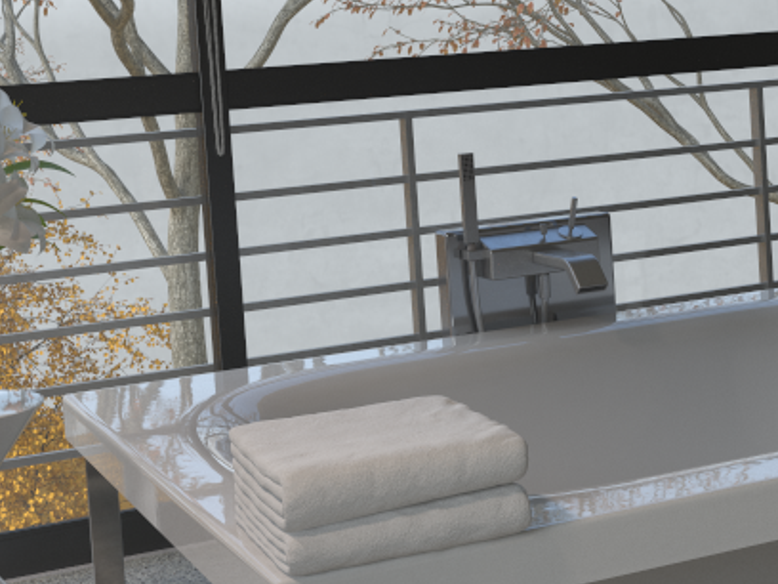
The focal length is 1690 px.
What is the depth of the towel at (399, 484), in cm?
218.0
